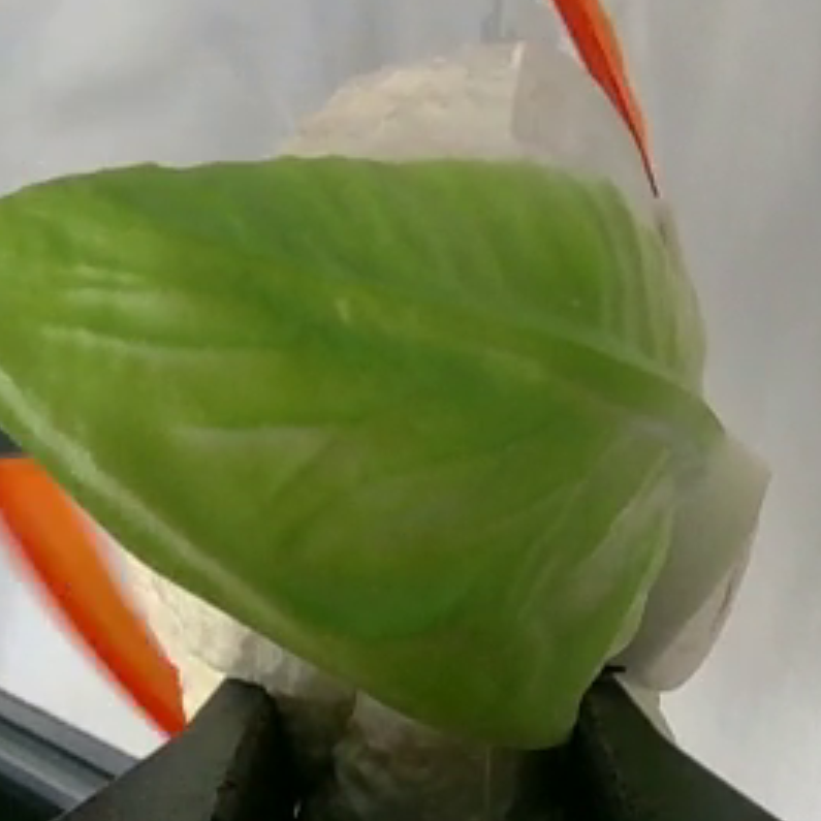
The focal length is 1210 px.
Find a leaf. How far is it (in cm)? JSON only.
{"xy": [379, 404], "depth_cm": 10.0}
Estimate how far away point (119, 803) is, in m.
0.09
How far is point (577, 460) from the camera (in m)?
0.11
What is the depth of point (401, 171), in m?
0.11
